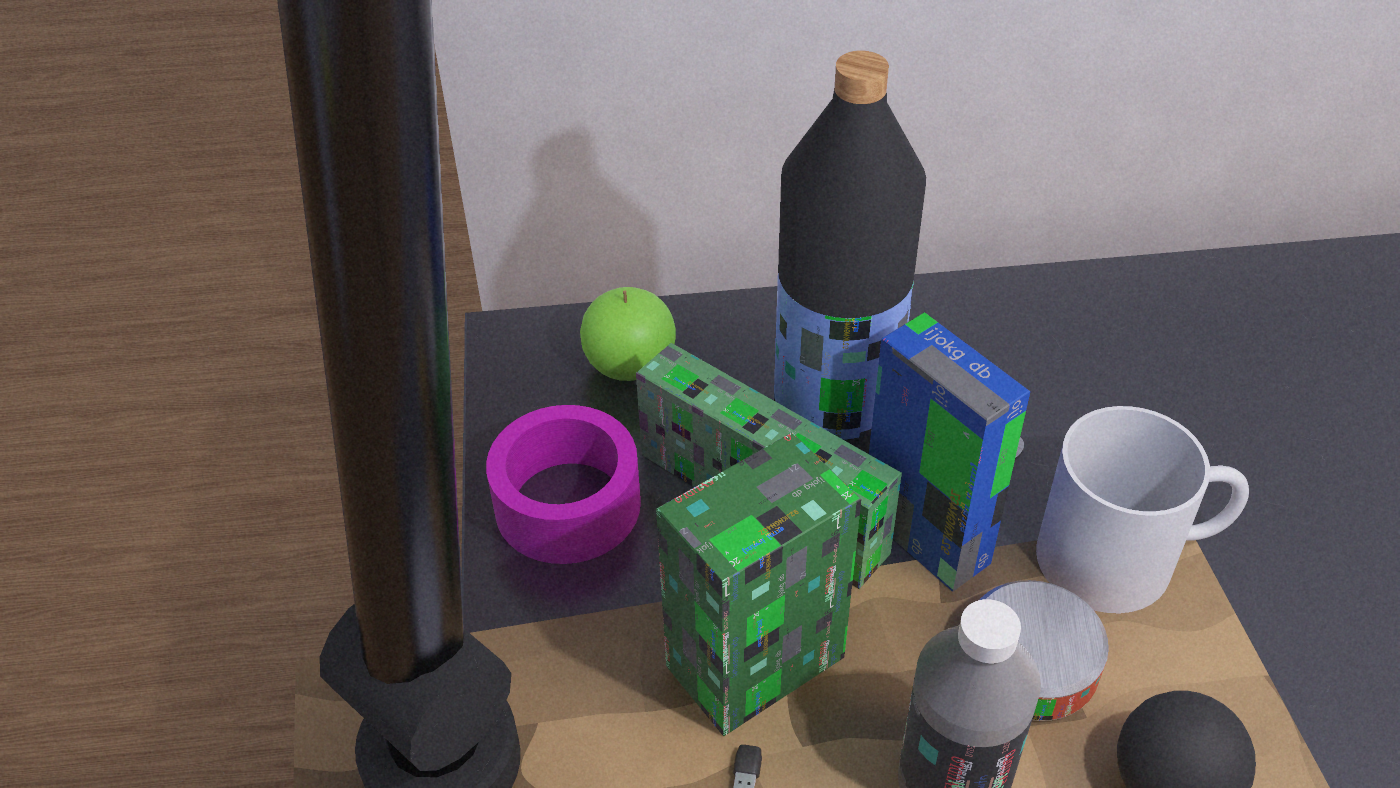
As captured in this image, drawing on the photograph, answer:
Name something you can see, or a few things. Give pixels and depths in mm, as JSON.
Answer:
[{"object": "ball", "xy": [1185, 744], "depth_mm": 753}]

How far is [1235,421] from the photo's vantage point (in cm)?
101.0

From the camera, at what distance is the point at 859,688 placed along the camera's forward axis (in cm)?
86.2

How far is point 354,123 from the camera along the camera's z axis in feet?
1.657

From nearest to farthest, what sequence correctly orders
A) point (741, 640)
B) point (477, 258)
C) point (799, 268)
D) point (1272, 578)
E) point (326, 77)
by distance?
point (326, 77)
point (741, 640)
point (799, 268)
point (1272, 578)
point (477, 258)

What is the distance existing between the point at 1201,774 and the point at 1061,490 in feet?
0.627

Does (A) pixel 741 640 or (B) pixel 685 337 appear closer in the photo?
(A) pixel 741 640

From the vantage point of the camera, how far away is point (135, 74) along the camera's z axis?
8.059 feet

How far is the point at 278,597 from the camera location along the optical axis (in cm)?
167.8

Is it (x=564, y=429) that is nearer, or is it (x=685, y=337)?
(x=564, y=429)

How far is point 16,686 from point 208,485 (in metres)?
0.334

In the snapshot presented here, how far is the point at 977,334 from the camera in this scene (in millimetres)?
1077

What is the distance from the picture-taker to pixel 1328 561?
923 millimetres

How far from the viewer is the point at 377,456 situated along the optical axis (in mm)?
615

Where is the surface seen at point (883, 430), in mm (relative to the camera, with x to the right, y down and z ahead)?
(117, 23, 883)

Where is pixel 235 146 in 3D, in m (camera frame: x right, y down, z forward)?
(-0.775, -0.413, 2.305)

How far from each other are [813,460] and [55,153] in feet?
6.392

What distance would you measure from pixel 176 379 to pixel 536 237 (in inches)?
33.76
